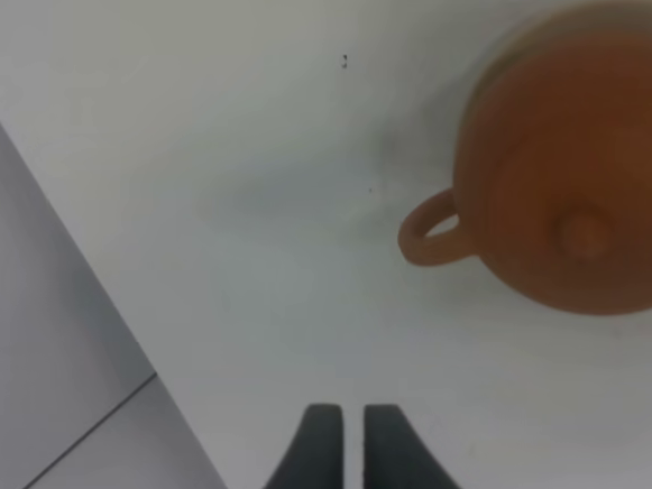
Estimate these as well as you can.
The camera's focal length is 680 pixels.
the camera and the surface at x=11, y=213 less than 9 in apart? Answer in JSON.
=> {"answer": false}
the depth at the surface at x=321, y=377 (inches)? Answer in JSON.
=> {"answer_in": 13.9}
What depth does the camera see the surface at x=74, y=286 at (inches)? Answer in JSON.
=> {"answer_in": 15.5}
